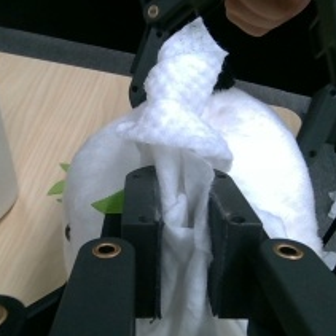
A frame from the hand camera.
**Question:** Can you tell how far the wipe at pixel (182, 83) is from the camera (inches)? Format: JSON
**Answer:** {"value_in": 4.4}

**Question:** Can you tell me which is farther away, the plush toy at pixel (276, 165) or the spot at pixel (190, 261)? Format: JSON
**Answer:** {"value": "plush toy at pixel (276, 165)"}

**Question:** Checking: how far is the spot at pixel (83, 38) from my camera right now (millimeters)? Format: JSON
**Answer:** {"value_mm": 1637}

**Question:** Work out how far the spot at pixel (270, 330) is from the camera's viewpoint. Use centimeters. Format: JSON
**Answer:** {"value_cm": 7.2}

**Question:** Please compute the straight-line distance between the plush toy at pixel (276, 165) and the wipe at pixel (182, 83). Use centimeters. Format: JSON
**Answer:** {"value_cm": 4.7}

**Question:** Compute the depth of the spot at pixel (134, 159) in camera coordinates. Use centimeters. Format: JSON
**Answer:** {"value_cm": 11.9}

